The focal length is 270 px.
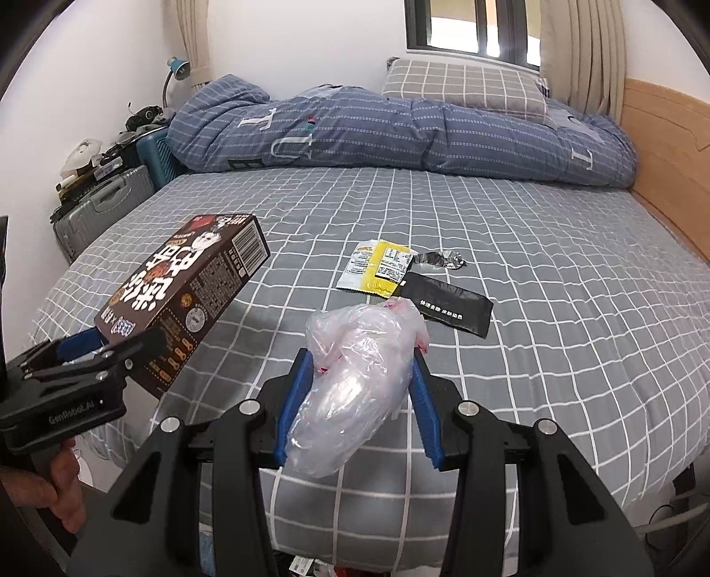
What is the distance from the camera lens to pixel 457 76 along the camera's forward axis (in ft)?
2.457

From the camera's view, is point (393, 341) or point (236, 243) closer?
point (393, 341)

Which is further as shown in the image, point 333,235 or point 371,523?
point 333,235

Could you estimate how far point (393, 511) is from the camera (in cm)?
14.7

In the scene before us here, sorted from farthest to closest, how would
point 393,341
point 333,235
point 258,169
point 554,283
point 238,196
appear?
point 258,169 > point 238,196 > point 333,235 > point 554,283 > point 393,341

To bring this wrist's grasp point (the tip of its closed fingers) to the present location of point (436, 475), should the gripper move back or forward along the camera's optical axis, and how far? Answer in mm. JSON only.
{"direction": "forward", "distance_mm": 33}

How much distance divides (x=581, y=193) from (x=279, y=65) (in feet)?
4.514

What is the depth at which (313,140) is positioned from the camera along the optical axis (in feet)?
2.408

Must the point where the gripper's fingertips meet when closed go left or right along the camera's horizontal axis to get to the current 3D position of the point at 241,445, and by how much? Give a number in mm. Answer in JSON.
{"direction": "left", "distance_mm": 32}

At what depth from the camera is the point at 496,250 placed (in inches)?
15.82

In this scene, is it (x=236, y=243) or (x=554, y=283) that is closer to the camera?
(x=236, y=243)

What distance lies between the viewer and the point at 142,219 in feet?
2.004

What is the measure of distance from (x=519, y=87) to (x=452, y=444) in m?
1.119

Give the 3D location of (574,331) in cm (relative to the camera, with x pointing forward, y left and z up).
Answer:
(26.7, -26.9, -5.3)

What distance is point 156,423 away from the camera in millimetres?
187

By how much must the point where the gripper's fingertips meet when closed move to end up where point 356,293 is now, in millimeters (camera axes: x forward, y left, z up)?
(202, 7, 32)

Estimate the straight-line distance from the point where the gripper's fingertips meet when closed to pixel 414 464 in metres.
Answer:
0.109

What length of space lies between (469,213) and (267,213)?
0.428 metres

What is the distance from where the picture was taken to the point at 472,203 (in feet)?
1.887

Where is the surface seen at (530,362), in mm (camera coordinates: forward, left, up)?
(241, -177, -77)

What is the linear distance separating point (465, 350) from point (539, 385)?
0.295 ft

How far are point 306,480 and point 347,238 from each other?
353 mm

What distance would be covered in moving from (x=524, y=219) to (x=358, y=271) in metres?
0.410

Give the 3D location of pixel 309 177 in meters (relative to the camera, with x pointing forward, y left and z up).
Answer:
(0.737, 0.150, 0.325)

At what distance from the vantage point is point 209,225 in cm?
20.7

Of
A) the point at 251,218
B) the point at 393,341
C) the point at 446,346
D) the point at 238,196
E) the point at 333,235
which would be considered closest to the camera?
the point at 393,341

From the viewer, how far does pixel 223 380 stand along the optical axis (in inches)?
9.39
